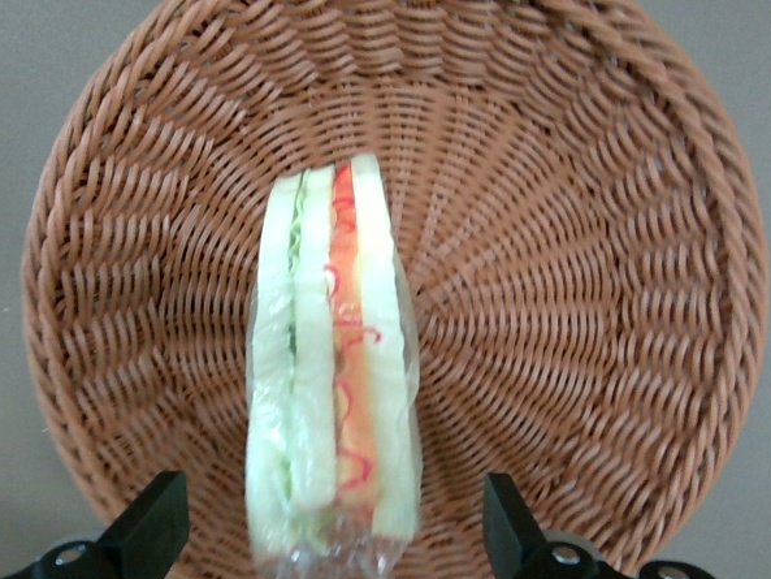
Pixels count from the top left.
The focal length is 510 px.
right or left: the basket at (581, 195) position relative to gripper in the photo? Right.
For the wrapped sandwich at (336, 377) to end up at the basket at (581, 195), does it shift right or left? Right.
Tell me whether the wrapped sandwich at (336, 377) needs to go down or up in the image to reach the basket at (581, 195). Up.
The wrapped sandwich at (336, 377) stays put; to reach it, must the basket at (581, 195) move farther from the camera or closer to it? Closer.
